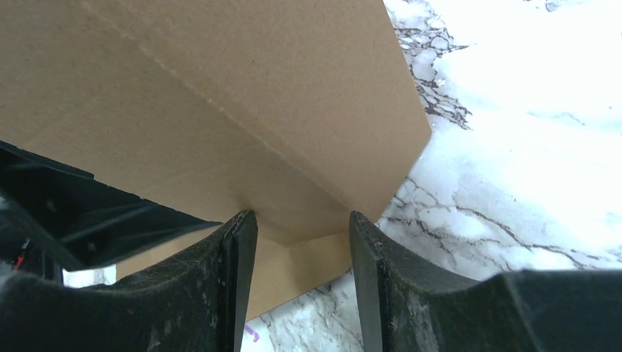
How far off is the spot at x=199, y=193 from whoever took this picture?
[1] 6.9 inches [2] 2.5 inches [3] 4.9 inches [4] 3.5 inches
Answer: [3] 4.9 inches
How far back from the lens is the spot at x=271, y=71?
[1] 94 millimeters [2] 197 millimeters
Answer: [1] 94 millimeters
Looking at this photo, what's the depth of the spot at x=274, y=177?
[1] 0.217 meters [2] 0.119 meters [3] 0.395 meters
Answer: [2] 0.119 meters
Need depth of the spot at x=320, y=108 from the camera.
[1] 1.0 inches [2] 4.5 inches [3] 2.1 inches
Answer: [2] 4.5 inches
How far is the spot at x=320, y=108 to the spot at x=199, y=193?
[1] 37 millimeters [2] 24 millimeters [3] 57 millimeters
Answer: [3] 57 millimeters
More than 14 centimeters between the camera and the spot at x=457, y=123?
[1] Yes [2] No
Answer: [1] Yes
